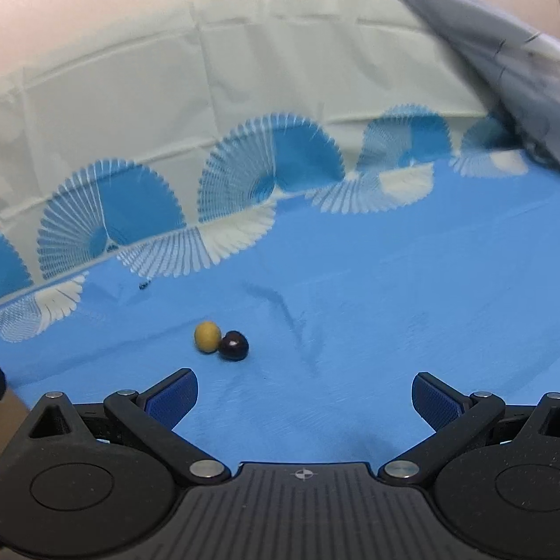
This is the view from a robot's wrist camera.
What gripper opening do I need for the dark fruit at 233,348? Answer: Roughly 2.7 cm
